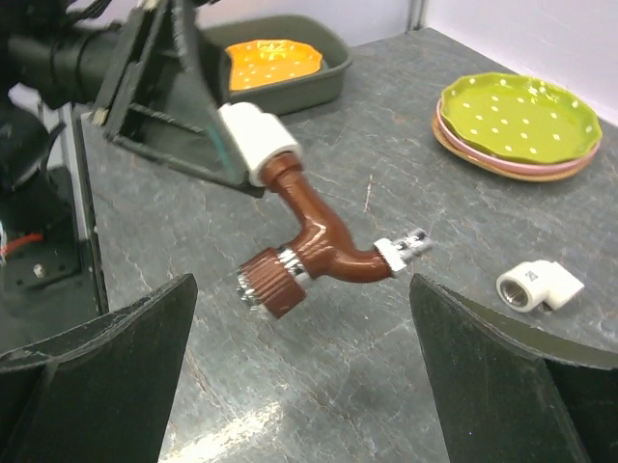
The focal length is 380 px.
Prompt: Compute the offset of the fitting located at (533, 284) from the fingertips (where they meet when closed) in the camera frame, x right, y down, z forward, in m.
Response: (0.199, 0.024, 0.177)

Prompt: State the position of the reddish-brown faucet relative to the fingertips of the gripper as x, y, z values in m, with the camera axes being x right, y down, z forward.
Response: (-0.016, 0.004, 0.048)

